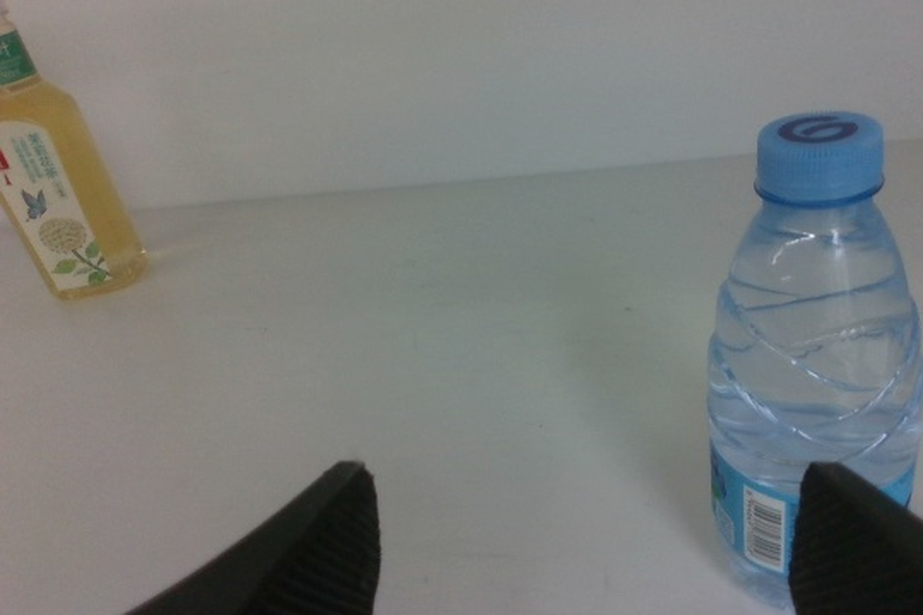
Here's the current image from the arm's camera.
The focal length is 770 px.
The blue cap sits 18.7 cm from the camera.
The width of the blue cap is 2.9 cm.
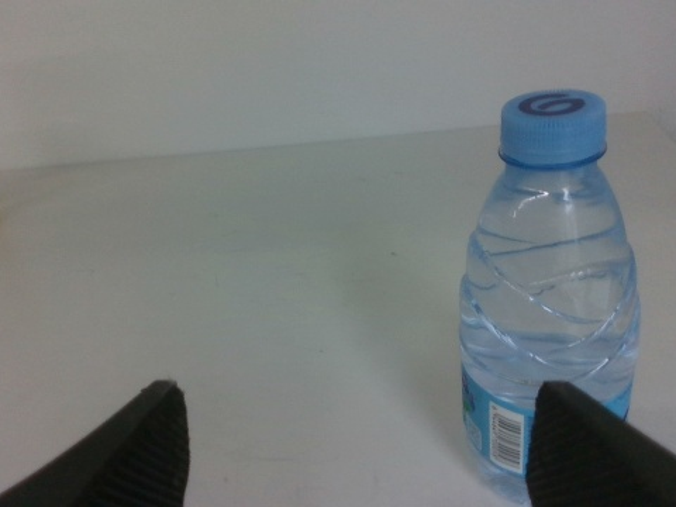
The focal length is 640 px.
The bottle at (549, 300) sits 20.5 cm from the camera.
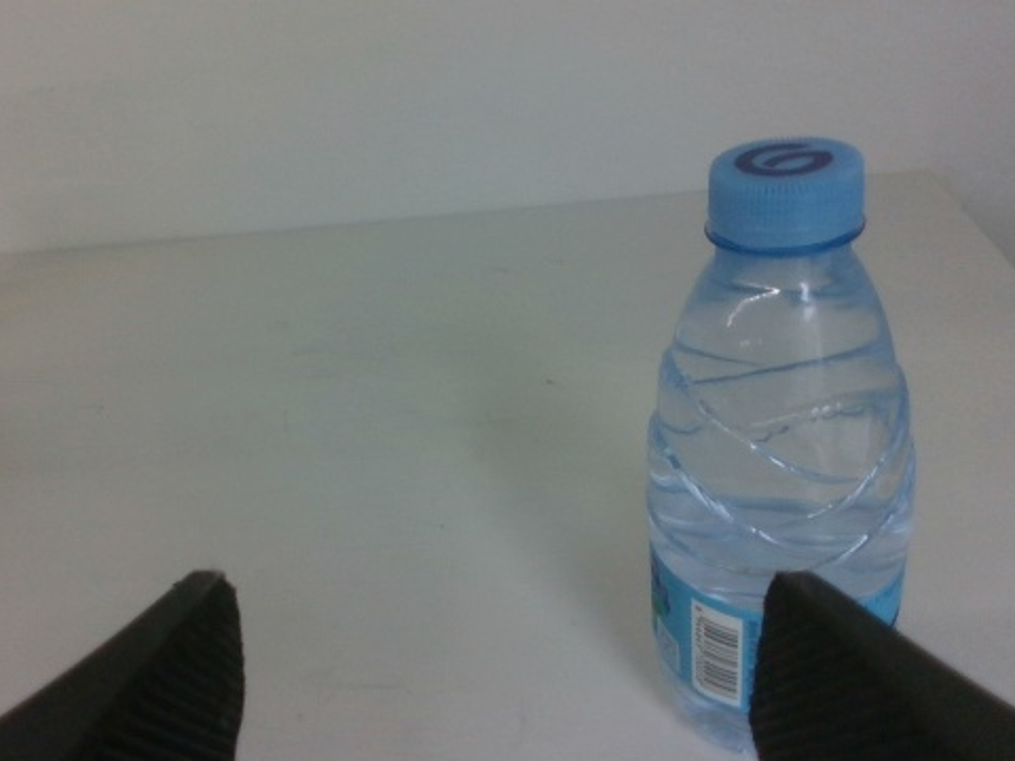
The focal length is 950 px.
The bottle at (781, 455) sits 20.8 cm from the camera.
